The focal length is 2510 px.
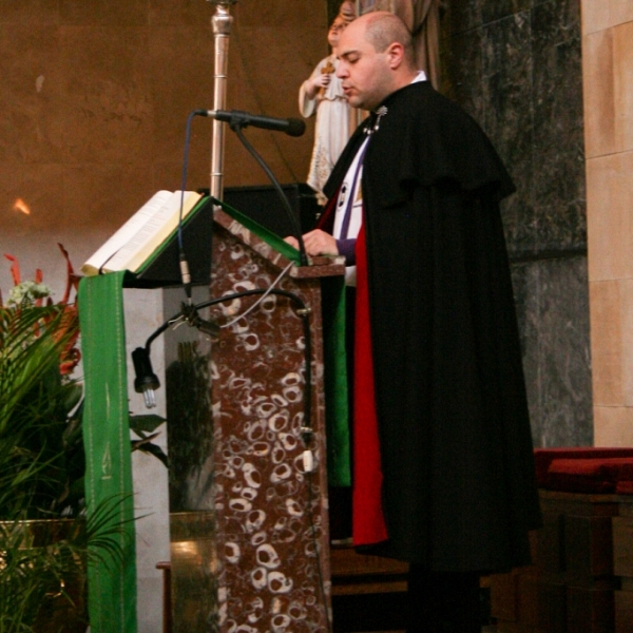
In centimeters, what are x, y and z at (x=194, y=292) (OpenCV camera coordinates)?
(-29, -6, 596)

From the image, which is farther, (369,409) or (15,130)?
(15,130)

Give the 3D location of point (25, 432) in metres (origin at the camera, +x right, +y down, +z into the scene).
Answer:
(-0.87, 0.35, 7.50)

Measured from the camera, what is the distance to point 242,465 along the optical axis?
575cm

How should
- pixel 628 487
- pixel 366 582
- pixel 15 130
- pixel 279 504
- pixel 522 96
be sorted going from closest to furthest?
pixel 279 504
pixel 628 487
pixel 366 582
pixel 522 96
pixel 15 130

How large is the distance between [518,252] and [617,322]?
8.95 feet

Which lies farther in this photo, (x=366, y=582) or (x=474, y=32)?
(x=474, y=32)

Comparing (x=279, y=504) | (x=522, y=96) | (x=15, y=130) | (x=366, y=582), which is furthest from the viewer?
(x=15, y=130)

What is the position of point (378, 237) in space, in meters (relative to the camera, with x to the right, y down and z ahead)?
(0.16, -0.21, 6.69)

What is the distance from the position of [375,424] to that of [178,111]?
10.0 m

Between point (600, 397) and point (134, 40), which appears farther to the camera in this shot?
point (134, 40)

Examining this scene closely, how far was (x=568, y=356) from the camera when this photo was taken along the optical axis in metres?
11.5

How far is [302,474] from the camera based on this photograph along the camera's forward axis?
231 inches

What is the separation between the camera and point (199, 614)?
19.9 ft

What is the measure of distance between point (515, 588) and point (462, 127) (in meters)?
2.03

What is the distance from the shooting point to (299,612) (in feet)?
19.0

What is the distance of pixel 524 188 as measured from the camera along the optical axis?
12.2m

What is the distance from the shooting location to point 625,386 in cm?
944

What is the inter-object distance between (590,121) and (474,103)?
3302 millimetres

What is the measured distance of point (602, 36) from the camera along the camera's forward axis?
9.79 meters

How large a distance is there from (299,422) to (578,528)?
2.21 meters

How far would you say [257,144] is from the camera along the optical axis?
16359 millimetres

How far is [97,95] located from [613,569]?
8.74 m
